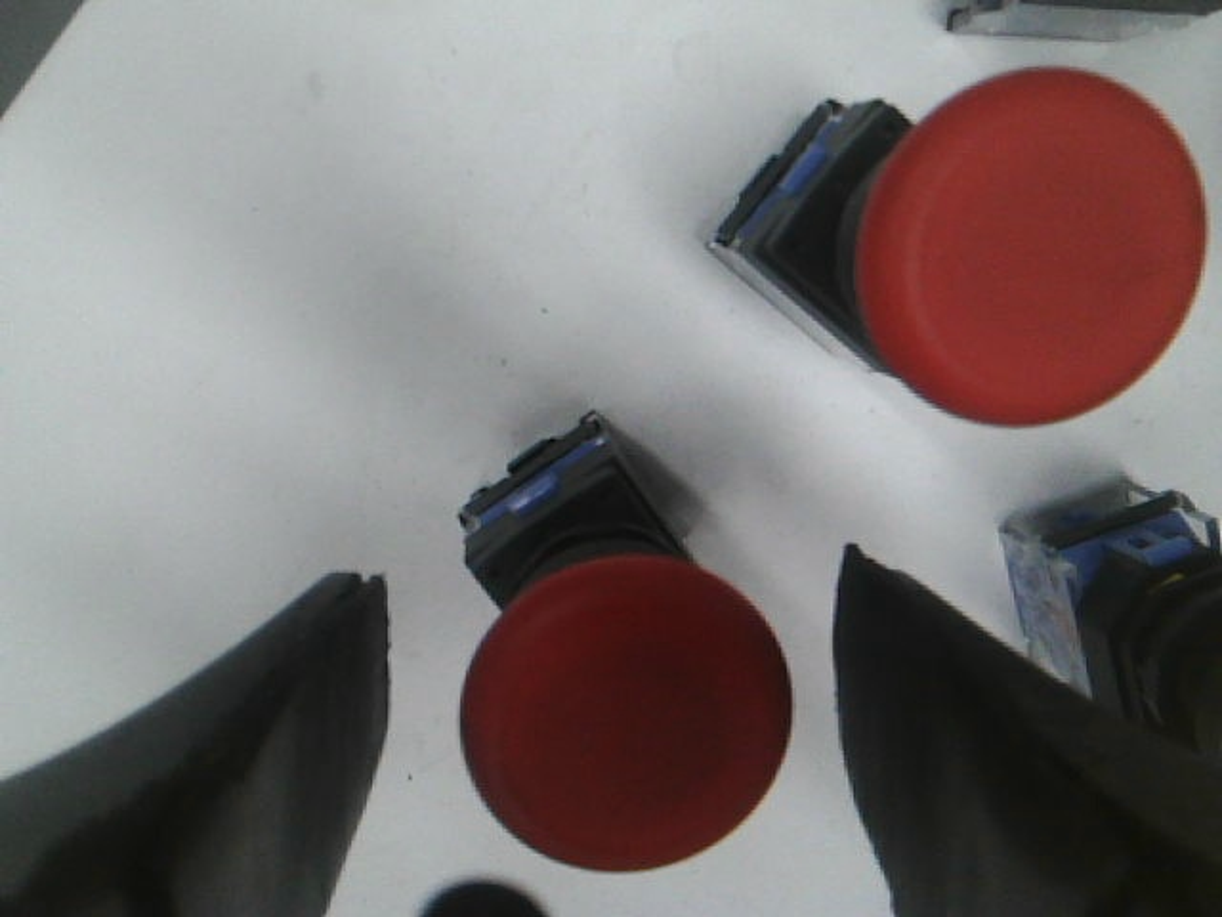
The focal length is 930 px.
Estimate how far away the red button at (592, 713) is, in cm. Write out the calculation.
Actual span: about 3.8 cm
Endpoints: (463, 713), (789, 713)
Apparent span = 789 - 463 = 326 px
Distance = focal length * actual span / apparent span = 930 * 3.8 / 326 = 10.8 cm
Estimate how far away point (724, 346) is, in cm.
17.7
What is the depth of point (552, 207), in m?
0.168
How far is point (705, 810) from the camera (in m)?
0.110
